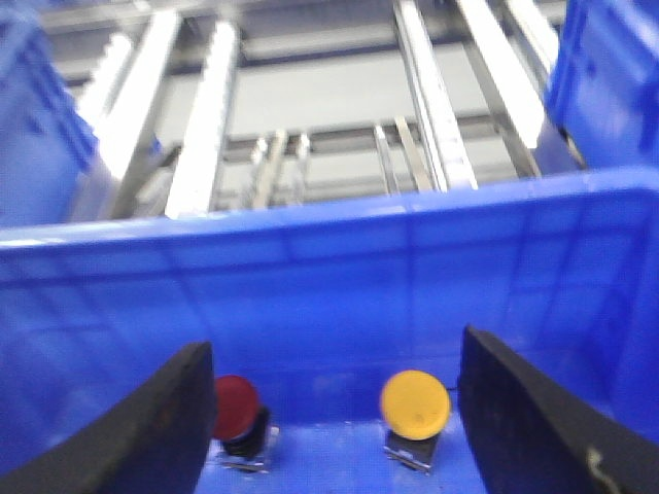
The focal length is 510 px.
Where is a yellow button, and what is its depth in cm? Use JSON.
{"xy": [415, 401], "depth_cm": 28.8}
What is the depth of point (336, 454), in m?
0.360
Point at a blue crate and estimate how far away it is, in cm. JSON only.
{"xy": [316, 301], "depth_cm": 32.9}
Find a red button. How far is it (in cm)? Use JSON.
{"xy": [239, 406], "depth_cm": 30.1}
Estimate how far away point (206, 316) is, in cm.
33.9
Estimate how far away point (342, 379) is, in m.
0.388
